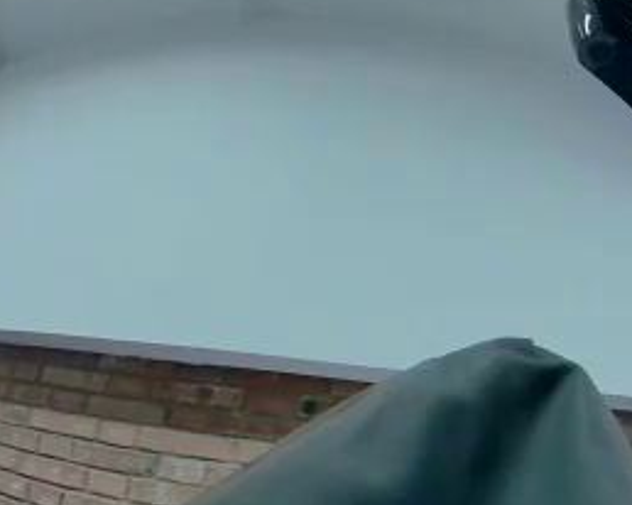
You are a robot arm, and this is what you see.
Q: What depth does the camera see the point at (170, 337) at?
A: 0.796 m
Q: Which of the point at (429, 170) and the point at (461, 256) is at the front, depth-wise?
A: the point at (461, 256)
Q: For this image, determine the depth of the point at (260, 187).
A: 1.061 m
Q: Which of these is closer to the viewer: the point at (182, 467) or the point at (567, 126)?
A: the point at (182, 467)
Q: What's the range from the camera to the point at (216, 131)?
A: 1.259 m
Q: Not the pixel distance, the real one: how far is the point at (182, 467) from the point at (461, 256)?
A: 0.801 m
